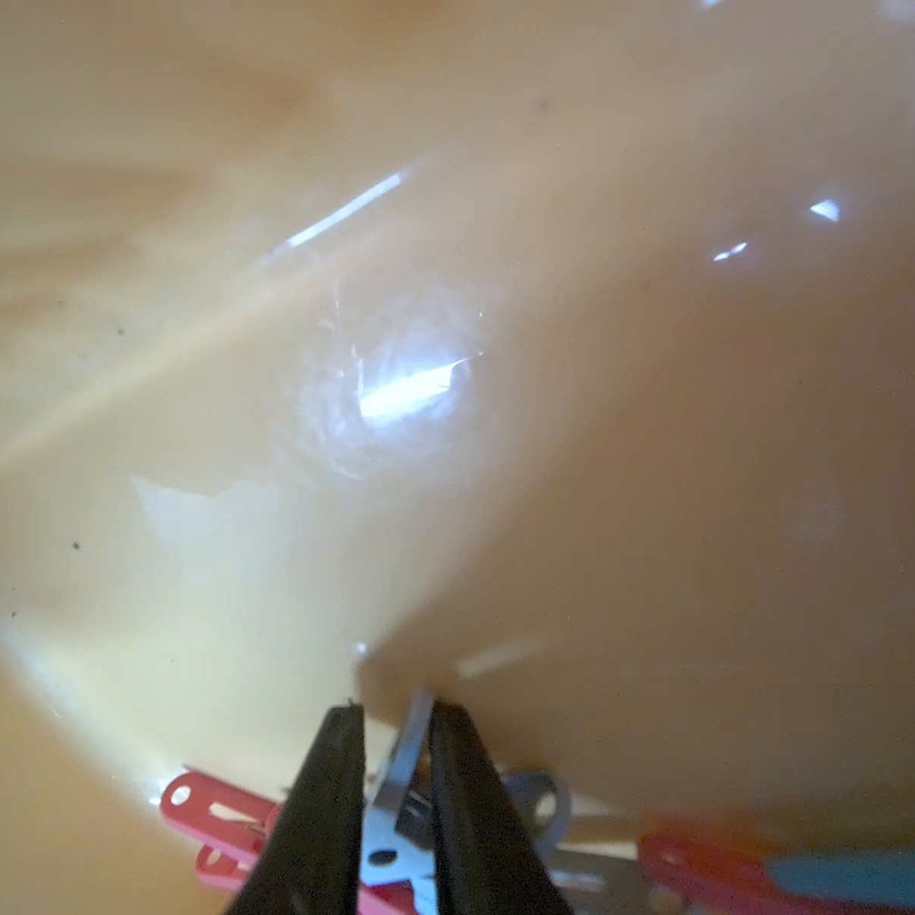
Measured sideways from the fingers, the position of the red clothespins located at x=216, y=799 is 0.046 meters left.
The gripper is lined up with the grey clothespin located at x=401, y=784 once it moves 0.001 meters right and 0.003 meters down.
The gripper, to aim squarely at the red clothespins located at x=216, y=799, must move in the image down.
Ignoring sideways offset, the red clothespins located at x=216, y=799 are ahead of the fingertips along the tool axis by 0.016 meters.
